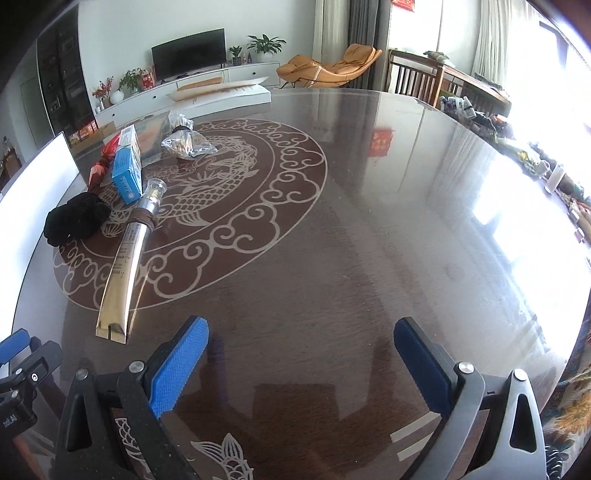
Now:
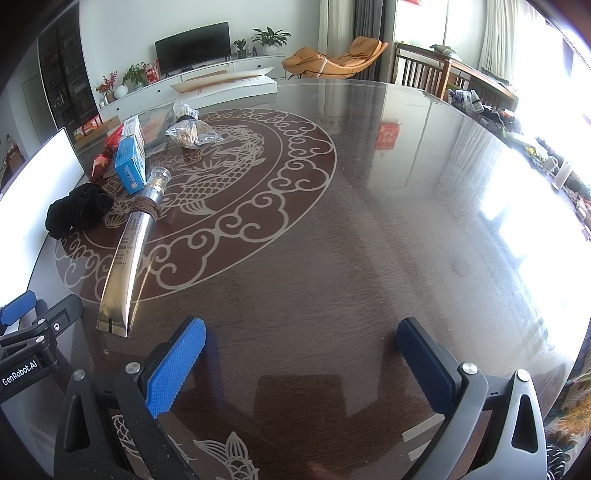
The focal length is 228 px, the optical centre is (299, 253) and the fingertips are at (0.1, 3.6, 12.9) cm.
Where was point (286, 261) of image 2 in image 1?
[278, 271]
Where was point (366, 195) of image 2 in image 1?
[356, 205]
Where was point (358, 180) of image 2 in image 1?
[348, 190]
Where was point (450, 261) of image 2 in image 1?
[443, 266]
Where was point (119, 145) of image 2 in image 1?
[116, 154]
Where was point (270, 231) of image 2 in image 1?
[262, 242]
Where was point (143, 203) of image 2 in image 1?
[140, 214]
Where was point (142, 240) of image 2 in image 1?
[139, 250]
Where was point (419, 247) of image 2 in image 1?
[411, 254]
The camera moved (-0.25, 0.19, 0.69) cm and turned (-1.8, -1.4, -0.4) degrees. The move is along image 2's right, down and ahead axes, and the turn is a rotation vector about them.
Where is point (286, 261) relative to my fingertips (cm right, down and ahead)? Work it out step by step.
Same point in image 1: (278, 271)
Lens distortion: small
With the camera's turn undone = (278, 271) rotated by (1.8, 1.4, 0.4) degrees = (284, 264)
Parallax in y = 264 − 261 = 3 px, too small to triangulate
Depth ≈ 13.9 cm
Right of the camera = (x − centre x) × depth / focal length = (286 − 299) × 13.9 / 228 = -0.8 cm
Down from the camera = (y − centre y) × depth / focal length = (261 − 253) × 13.9 / 228 = 0.5 cm
Offset = (right, down, depth) − fingertips = (-0.8, 0.5, 13.9) − (0.1, 3.6, 12.9) = (-0.9, -3.1, 1.0) cm
If I closed now, would that point be between the fingertips? no
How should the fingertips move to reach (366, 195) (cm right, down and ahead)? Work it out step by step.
Same point in image 1: (356, 205)
Lens distortion: small
With the camera's turn undone = (356, 205) rotated by (1.8, 1.4, 0.4) degrees = (363, 198)
Parallax in x = 363 − 366 = -3 px, too small to triangulate
Depth ≈ 17.6 cm
Right of the camera ≈ 5.5 cm
Down from the camera ≈ -4.8 cm
Offset = (right, down, depth) − fingertips = (5.5, -4.8, 17.6) − (0.1, 3.6, 12.9) = (5.4, -8.4, 4.7) cm
If I closed now, would that point be between the fingertips? no
